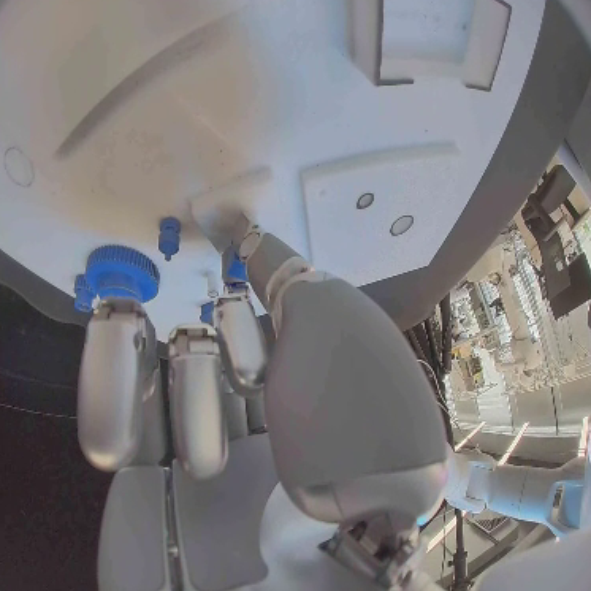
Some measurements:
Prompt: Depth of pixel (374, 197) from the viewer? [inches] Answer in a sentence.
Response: It's about 5.3 inches away.

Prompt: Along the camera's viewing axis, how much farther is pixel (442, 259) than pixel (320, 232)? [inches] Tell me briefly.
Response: Roughly 4.0 inches farther from the camera.

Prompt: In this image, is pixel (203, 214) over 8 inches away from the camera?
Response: no

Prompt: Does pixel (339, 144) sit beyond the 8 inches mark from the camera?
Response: no

